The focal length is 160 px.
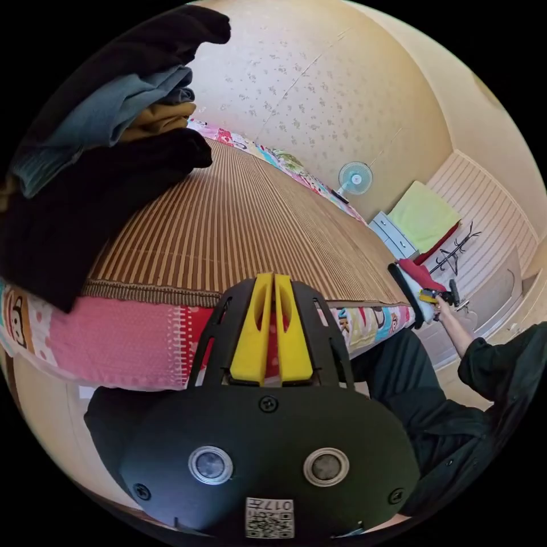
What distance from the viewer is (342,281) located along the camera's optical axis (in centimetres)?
33.0

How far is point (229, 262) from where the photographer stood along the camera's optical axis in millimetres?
196

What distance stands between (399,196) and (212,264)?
3229mm

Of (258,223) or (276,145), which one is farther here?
(276,145)

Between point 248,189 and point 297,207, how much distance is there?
0.189 meters

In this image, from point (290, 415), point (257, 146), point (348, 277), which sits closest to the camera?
point (290, 415)

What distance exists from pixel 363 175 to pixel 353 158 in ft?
1.197

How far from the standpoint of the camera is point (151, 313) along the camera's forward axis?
0.382 feet

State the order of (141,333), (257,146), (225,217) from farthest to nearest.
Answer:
(257,146) > (225,217) > (141,333)

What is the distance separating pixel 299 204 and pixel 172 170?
1.375ft

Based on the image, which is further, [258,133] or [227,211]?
[258,133]

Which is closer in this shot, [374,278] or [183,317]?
[183,317]

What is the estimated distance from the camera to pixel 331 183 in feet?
5.839

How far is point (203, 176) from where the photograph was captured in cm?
30.0

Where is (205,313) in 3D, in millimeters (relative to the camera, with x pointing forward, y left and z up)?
(146, 68, -35)

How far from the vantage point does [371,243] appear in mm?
938

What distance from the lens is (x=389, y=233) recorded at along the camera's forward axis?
6.997 feet

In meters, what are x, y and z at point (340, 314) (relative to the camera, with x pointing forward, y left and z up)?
(0.265, -0.115, -0.064)

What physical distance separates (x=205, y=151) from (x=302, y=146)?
1.634 metres

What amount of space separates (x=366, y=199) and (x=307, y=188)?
176.3 cm

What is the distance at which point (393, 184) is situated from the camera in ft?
6.151

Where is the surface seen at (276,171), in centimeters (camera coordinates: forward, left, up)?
(74.6, -0.7, 56.6)

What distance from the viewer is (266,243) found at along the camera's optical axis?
261mm
